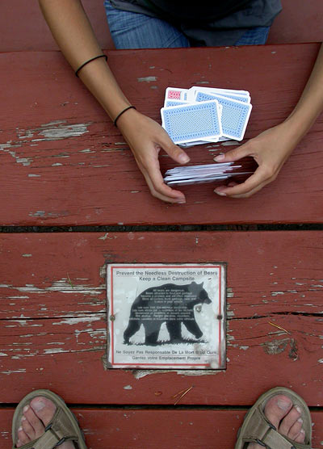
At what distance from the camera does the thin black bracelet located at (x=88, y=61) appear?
0.766 m
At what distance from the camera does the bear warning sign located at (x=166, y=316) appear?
0.818 m
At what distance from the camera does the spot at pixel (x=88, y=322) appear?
0.830 m
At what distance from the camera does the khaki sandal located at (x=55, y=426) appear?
0.836 m
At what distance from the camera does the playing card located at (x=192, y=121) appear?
0.792 m
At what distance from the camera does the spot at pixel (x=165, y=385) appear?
0.829 m
